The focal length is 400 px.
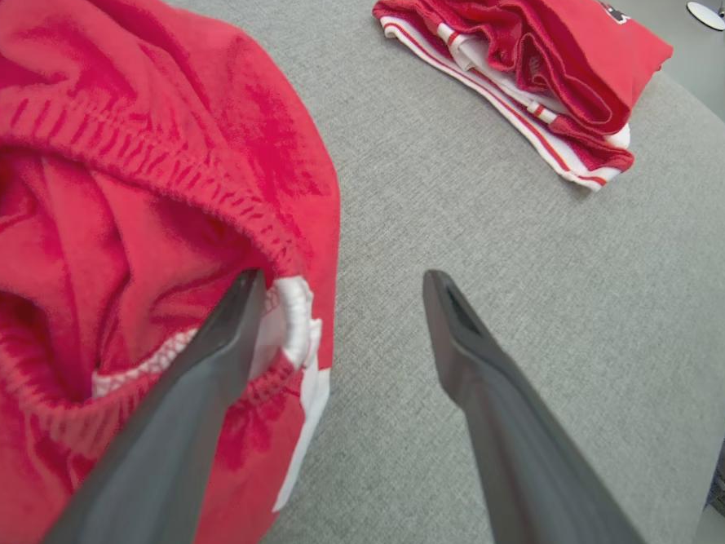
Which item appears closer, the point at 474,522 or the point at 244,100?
the point at 244,100

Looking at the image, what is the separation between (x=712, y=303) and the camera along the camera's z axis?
0.804 feet

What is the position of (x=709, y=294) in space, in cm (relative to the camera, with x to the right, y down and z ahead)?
(20.9, 1.4, 24.8)

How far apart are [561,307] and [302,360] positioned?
0.146 meters

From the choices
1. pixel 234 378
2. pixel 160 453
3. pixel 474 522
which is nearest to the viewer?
pixel 160 453

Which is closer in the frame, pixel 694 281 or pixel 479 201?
pixel 479 201

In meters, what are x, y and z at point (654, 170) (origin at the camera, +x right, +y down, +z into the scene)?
(0.198, -0.070, 0.277)

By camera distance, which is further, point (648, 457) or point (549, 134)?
point (549, 134)

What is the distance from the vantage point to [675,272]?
242mm

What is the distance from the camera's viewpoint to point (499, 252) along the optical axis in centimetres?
19.7

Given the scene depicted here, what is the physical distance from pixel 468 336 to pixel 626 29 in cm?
35.5

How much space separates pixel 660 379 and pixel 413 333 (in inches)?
5.40

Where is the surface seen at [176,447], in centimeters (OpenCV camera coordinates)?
(-3.0, 2.8, 6.2)

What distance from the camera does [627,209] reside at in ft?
0.813

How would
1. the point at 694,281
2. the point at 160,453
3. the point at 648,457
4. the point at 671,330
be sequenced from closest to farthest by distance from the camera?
the point at 160,453 < the point at 648,457 < the point at 671,330 < the point at 694,281

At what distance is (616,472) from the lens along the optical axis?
17.6cm

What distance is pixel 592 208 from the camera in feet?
0.774

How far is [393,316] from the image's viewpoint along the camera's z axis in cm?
16.4

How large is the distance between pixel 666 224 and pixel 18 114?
0.320 metres

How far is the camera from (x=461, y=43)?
0.234 meters

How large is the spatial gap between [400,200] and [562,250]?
9.1 cm

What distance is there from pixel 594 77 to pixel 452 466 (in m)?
0.208

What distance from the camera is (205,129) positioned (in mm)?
107
